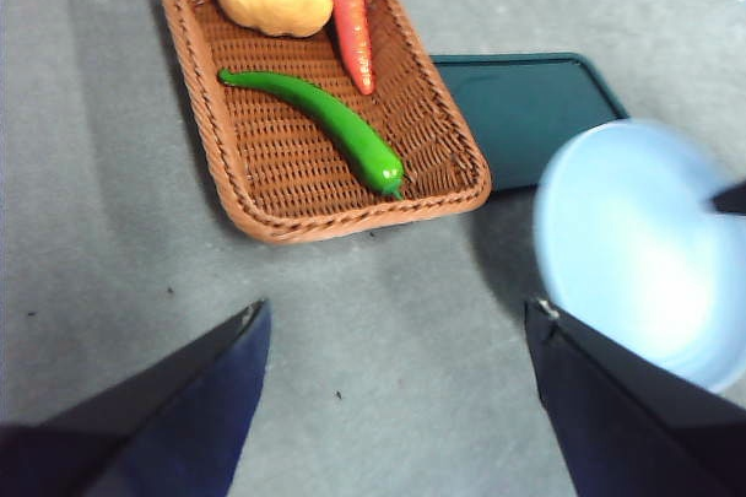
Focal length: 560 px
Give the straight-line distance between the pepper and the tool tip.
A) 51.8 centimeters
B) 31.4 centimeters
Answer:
B) 31.4 centimeters
